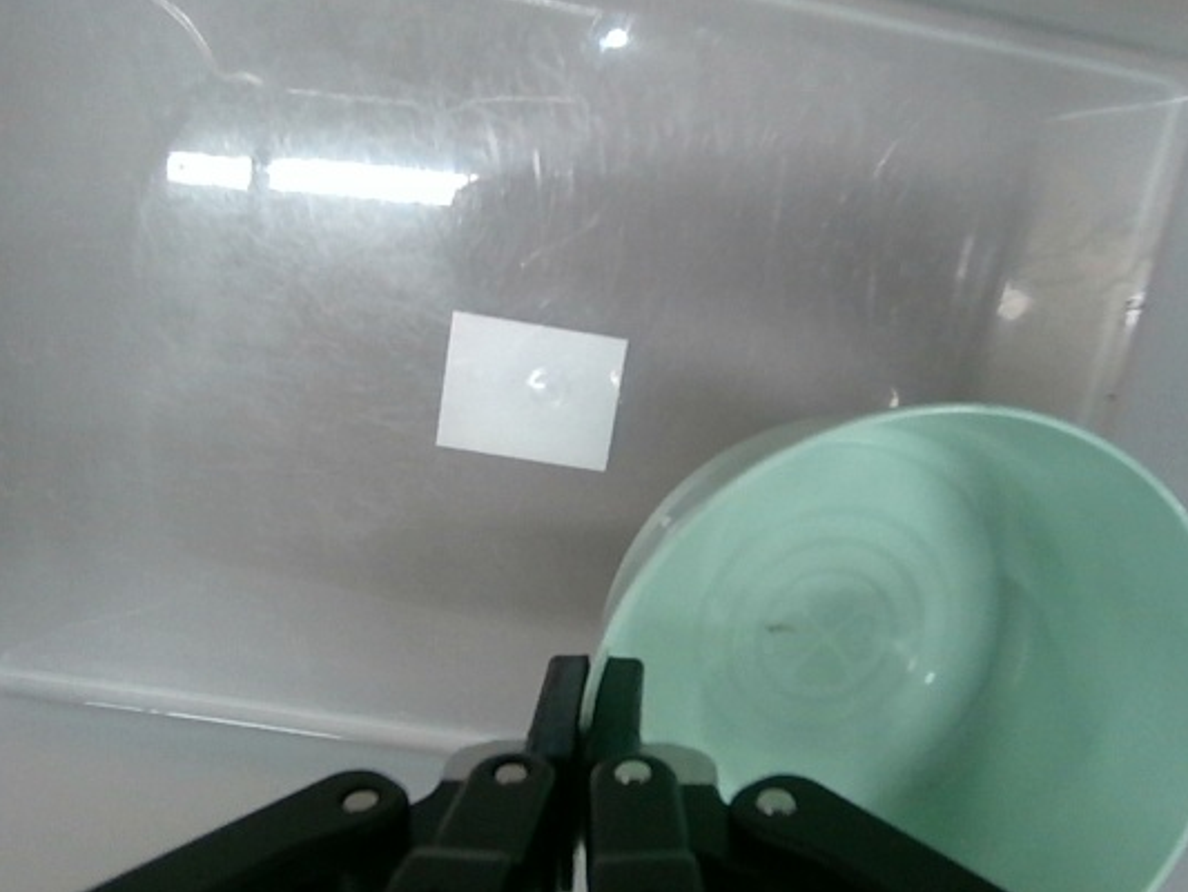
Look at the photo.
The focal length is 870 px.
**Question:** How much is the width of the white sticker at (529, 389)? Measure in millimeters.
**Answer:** Around 45 mm, I'd say.

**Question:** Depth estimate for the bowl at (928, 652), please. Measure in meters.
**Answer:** Around 0.214 m.

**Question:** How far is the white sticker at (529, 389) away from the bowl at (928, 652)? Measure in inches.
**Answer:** About 4.7 in, straight-line.

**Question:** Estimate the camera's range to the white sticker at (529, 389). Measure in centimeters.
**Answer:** I'd estimate 22.4 cm.

